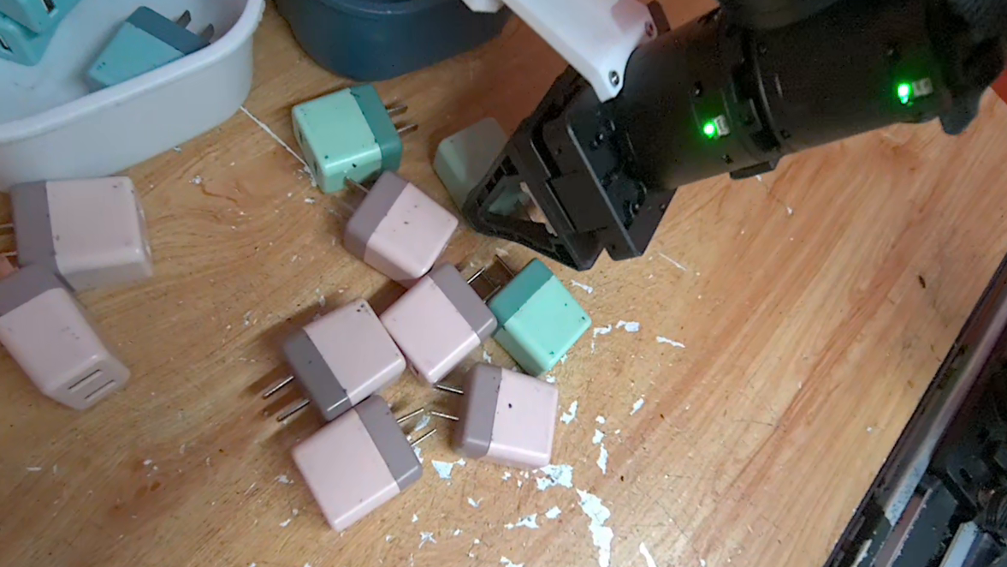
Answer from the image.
Tell me which of the mint green plug located at (542,319) and the white bin sits nearer to the lens.
Answer:
The white bin.
I'm wondering whether the mint green plug located at (542,319) is less wide than 7 cm.
Answer:
Yes.
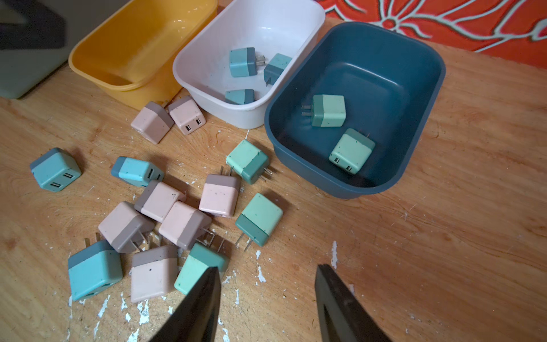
Tell me which of the light blue plug located at (135,171) and the white tub sits nearer to the lens.
Answer:
The light blue plug.
